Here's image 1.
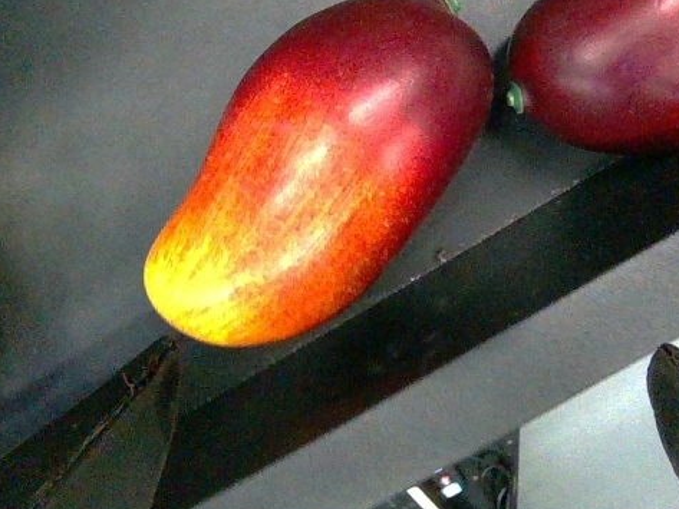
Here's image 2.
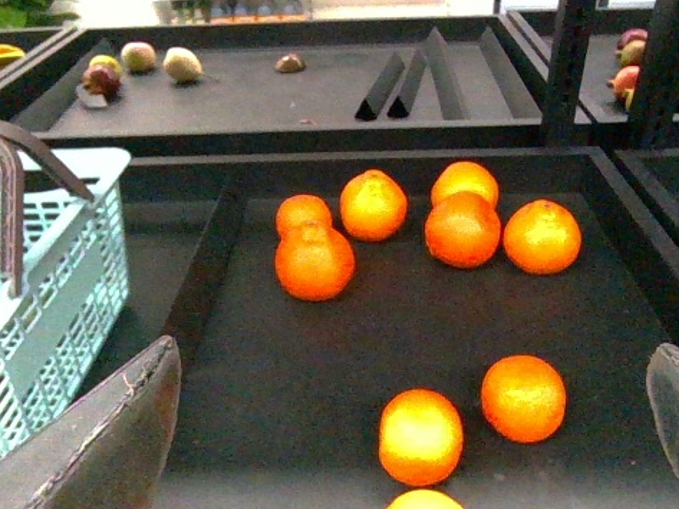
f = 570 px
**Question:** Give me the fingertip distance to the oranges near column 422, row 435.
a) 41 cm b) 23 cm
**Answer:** a

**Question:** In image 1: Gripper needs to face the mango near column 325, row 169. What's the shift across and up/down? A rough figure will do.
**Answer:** 2 cm to the left; 1 cm up

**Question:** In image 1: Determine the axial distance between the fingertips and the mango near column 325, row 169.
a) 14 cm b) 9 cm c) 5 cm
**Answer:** c

